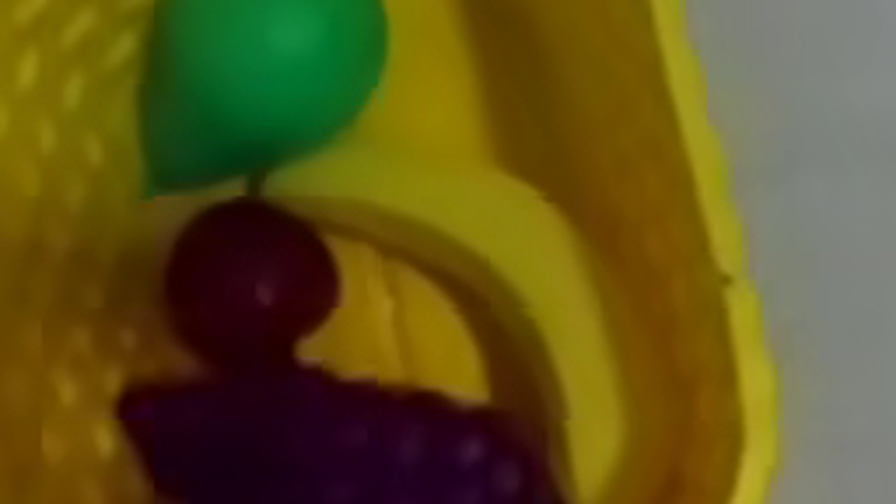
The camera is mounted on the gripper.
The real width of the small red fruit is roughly 4.6 centimeters.
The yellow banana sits 38.3 centimeters from the camera.
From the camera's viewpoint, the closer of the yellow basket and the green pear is the yellow basket.
